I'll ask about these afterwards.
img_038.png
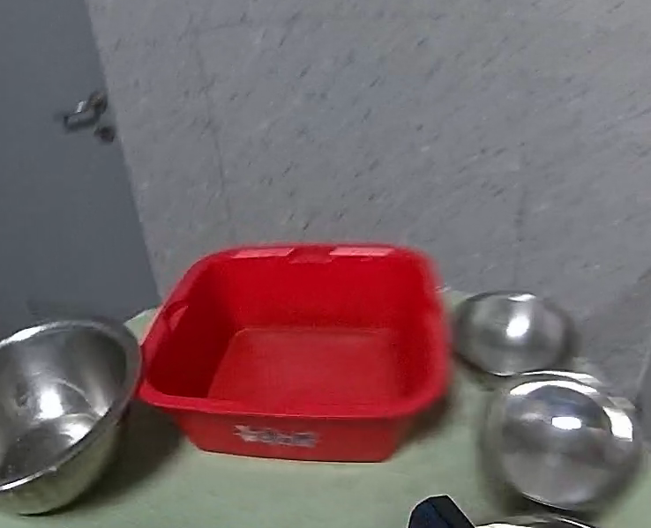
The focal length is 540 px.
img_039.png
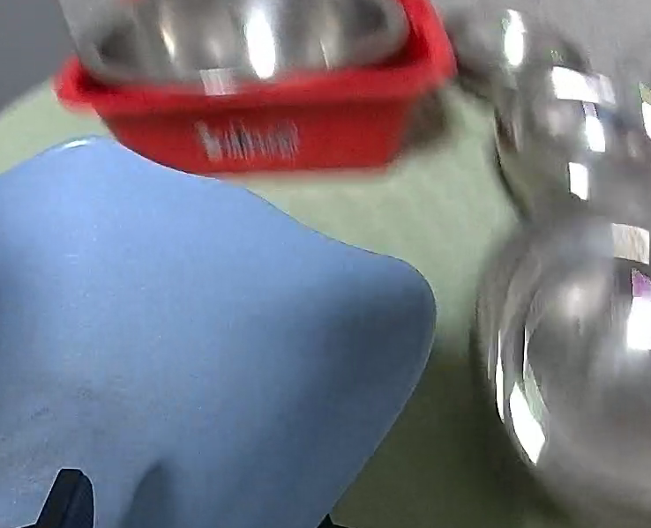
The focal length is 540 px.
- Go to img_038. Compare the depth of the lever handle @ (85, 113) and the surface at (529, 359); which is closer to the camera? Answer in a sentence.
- Depth-wise, of the lever handle @ (85, 113) and the surface at (529, 359), the nearer is the surface at (529, 359).
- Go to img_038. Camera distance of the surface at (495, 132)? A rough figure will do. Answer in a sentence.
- The surface at (495, 132) is at a depth of 94 cm.
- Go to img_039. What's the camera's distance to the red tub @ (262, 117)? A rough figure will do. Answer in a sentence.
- In camera coordinates, the red tub @ (262, 117) has a depth of 28 cm.
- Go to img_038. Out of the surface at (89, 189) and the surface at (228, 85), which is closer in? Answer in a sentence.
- Between the surface at (89, 189) and the surface at (228, 85), the one more in the foreground is the surface at (228, 85).
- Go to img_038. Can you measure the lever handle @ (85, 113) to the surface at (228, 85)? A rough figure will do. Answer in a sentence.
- Taking depth into account, the lever handle @ (85, 113) and the surface at (228, 85) are 43 cm apart.
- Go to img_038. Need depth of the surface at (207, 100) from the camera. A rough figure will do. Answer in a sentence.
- The distance from the camera to the surface at (207, 100) comes out to 108 cm.
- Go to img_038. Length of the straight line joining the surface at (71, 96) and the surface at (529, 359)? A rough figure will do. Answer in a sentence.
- distance from the surface at (71, 96) to the surface at (529, 359) is roughly 121 cm
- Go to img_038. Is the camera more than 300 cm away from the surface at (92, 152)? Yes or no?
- No
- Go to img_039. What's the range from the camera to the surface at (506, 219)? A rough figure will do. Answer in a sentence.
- The camera is separated from the surface at (506, 219) by 30 cm.
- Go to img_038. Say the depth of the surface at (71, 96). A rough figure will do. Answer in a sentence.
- Relative to the camera, the surface at (71, 96) sits at a depth of 121 cm.
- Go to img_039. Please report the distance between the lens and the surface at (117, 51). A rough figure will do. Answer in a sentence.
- The camera is separated from the surface at (117, 51) by 32 cm.
